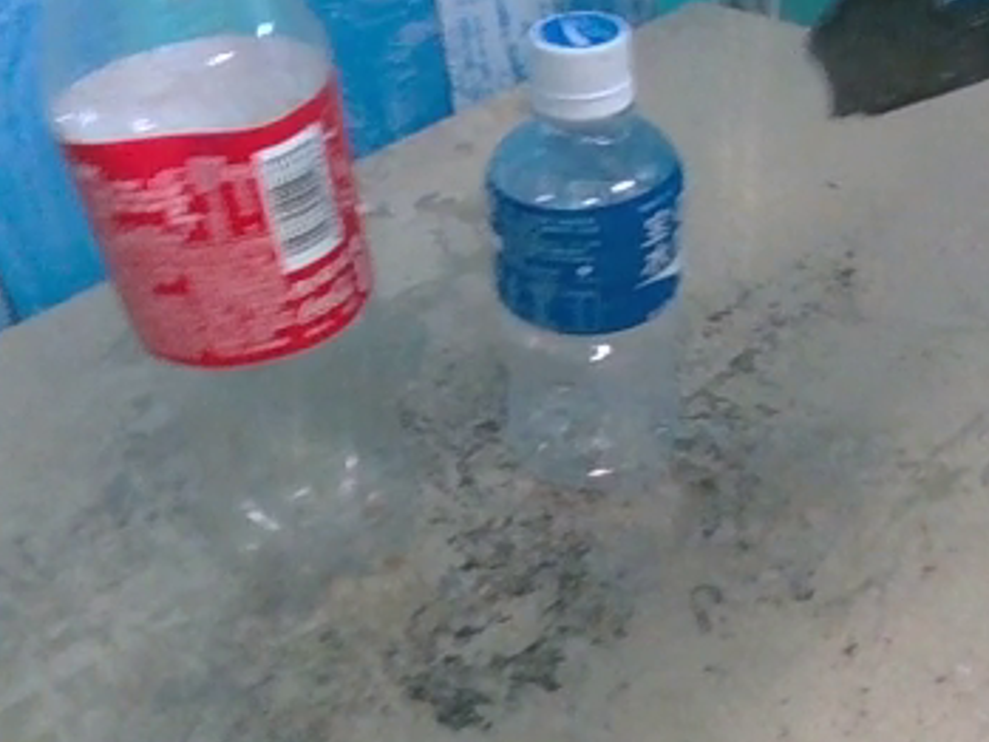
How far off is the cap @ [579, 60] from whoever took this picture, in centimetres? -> 31.3cm
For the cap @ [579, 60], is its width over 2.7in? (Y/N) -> N
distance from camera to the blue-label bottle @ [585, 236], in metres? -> 0.335m
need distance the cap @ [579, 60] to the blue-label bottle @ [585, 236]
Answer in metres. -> 0.050m
